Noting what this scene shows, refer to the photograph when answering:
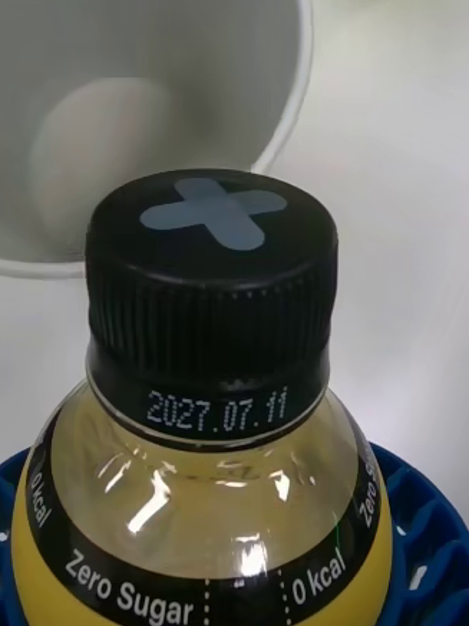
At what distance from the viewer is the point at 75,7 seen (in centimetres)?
34.8

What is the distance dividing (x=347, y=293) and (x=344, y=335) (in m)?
0.033

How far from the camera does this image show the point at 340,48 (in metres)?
0.455

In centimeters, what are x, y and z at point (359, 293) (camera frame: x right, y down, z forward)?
(9.8, -1.6, 45.3)

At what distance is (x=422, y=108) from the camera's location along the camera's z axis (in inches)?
18.11

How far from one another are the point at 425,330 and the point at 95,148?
0.982ft

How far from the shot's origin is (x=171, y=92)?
438 mm

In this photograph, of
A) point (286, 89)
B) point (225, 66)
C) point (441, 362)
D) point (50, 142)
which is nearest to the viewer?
point (286, 89)

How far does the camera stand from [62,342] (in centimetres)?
43.2

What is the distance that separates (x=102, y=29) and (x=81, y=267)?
0.819ft

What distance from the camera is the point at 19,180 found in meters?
0.406

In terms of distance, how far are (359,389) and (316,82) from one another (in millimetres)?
250

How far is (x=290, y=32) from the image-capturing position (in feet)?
0.767

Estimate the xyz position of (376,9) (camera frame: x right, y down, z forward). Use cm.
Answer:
(12.0, -25.6, 45.8)

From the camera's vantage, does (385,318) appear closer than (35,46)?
No

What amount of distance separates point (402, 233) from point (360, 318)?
0.251 ft

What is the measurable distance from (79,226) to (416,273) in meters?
0.270

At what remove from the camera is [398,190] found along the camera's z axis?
457 millimetres

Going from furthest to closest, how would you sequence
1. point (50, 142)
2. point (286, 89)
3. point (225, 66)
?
point (50, 142) → point (225, 66) → point (286, 89)

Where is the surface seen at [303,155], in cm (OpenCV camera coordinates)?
(5.6, -12.8, 45.1)

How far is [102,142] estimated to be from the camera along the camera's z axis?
1.428ft

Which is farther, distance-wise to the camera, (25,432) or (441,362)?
(441,362)

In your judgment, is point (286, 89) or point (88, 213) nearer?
point (286, 89)
